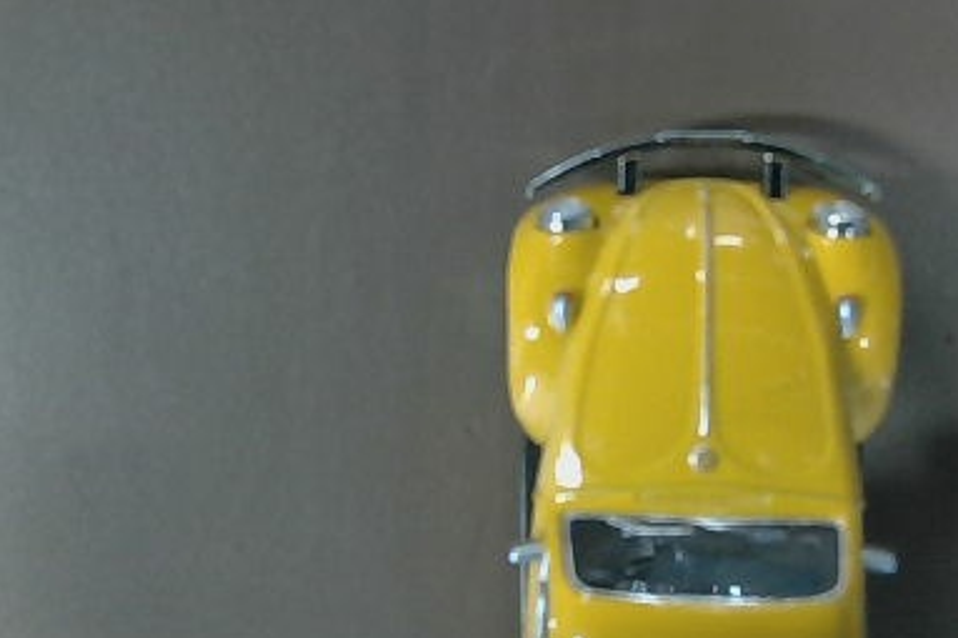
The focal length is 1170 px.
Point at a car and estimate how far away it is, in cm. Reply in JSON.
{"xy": [704, 278], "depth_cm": 13.7}
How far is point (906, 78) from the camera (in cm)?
15.5
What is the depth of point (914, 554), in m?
0.17
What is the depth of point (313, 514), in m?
0.17
